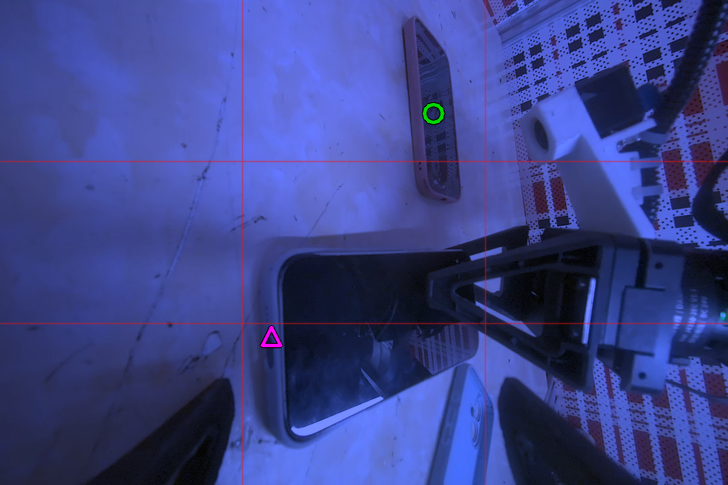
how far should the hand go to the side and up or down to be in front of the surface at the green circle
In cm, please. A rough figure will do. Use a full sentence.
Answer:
Aiming the tool tip at the surface at the green circle without moving forward requires 6 centimetres to the right and 7 centimetres up.
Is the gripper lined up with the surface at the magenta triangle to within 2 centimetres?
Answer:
No
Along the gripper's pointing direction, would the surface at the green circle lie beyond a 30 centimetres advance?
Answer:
No
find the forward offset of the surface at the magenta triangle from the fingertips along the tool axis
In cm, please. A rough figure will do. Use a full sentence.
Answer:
To be level with the surface at the magenta triangle, the gripper must still advance 2 centimetres.
